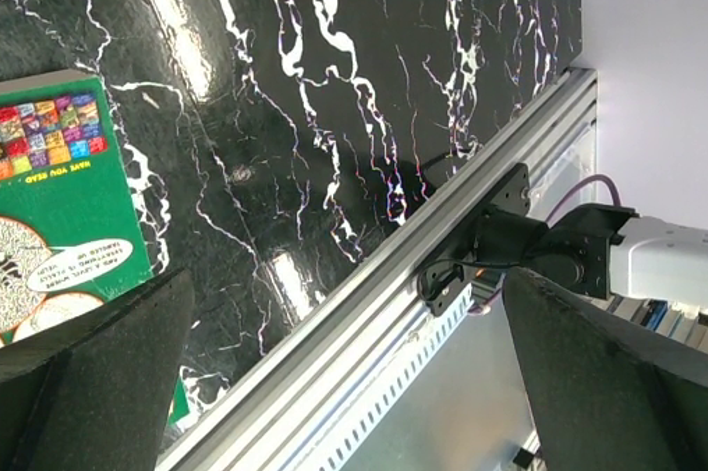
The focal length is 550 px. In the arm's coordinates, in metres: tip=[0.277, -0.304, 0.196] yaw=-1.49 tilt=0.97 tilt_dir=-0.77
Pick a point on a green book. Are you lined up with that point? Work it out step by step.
Green book: at (28, 238)
Spot straight below the gripper: (105, 183)
Error right in the image ≈ -0.035 m
Error up in the image ≈ -0.019 m
Image right, in the arm's axes = (cos(yaw), sin(yaw)) = (cos(-1.49), sin(-1.49)) = (0.081, -0.997)
Image up, in the arm's axes = (-sin(yaw), cos(yaw)) = (0.997, 0.081)
Move = error right * image right + error up * image up = -0.035 * (0.081, -0.997) + (-0.019) * (0.997, 0.081) = (-0.022, 0.033) m
Goal = tip + move = (0.277, -0.304) + (-0.022, 0.033) = (0.255, -0.271) m
Length of the move = sqrt((-0.022)^2 + 0.033^2) = 0.040 m
Lined up (within 0.02 m)? 0.040 >= 0.02, so no
